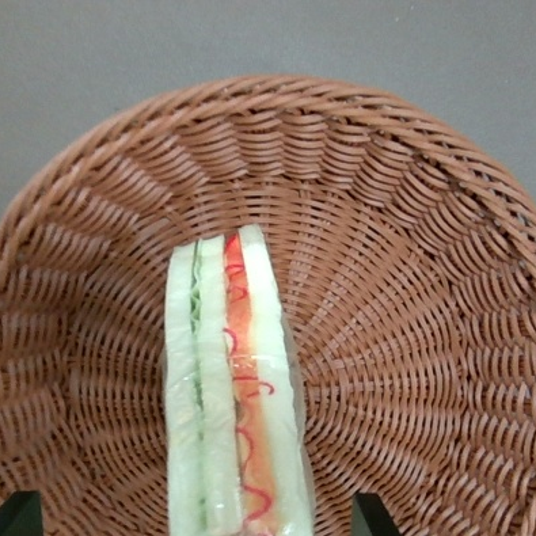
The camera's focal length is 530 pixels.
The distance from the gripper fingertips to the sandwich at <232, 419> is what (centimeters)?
3.5
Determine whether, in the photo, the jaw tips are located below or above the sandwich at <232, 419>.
below
